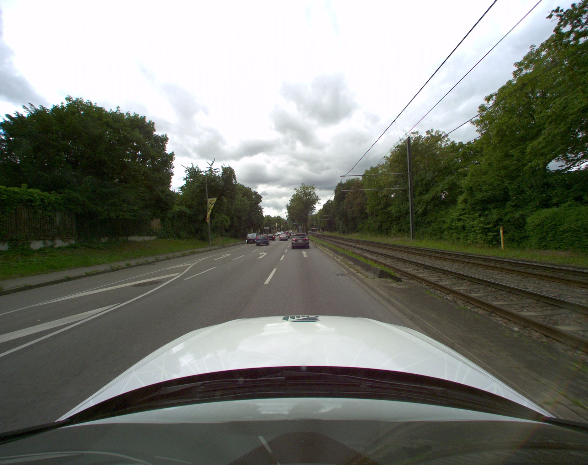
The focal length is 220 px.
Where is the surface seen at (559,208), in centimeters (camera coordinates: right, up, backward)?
(1287, 115, -1053)

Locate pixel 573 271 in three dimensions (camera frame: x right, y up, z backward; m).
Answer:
(9.12, -1.25, -7.09)

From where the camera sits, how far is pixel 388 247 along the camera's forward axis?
19.2 meters

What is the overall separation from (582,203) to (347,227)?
53058mm

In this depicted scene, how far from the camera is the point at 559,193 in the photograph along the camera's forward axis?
11.4 m

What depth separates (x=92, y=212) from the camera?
16138 millimetres

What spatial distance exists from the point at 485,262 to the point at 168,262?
18.5 metres

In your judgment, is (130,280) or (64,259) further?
(64,259)

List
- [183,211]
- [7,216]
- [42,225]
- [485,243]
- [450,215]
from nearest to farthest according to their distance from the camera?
[7,216]
[42,225]
[485,243]
[450,215]
[183,211]

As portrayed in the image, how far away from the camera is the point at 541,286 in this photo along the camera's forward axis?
224 inches

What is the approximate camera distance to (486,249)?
13.4 m

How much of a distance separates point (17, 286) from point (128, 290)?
16.4 feet

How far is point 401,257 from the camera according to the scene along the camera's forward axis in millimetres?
13115

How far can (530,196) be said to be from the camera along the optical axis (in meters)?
12.6

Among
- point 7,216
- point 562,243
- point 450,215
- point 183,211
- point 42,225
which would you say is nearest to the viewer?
point 562,243

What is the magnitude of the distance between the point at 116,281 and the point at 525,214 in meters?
20.7

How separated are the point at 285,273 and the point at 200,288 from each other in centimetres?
315

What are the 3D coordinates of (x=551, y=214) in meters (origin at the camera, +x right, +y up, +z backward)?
(12.35, 0.87, -10.44)

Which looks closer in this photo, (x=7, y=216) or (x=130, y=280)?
(x=130, y=280)

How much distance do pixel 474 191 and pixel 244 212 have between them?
4280cm

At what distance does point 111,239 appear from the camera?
19.4m

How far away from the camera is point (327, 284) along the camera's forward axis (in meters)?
6.48
